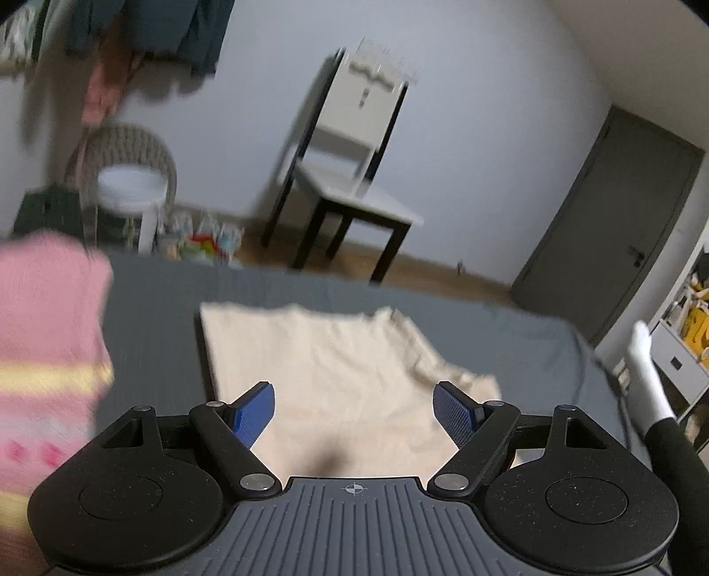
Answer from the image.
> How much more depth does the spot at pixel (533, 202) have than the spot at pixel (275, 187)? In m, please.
0.693 metres
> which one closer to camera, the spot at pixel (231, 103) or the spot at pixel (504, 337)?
the spot at pixel (504, 337)
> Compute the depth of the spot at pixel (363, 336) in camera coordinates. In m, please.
0.275 metres
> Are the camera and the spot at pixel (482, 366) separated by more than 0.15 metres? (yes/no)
yes
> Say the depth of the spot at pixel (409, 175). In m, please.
1.538 metres
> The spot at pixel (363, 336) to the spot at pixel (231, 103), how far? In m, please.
1.186 metres
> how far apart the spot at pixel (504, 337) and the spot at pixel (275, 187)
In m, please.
1.183 metres
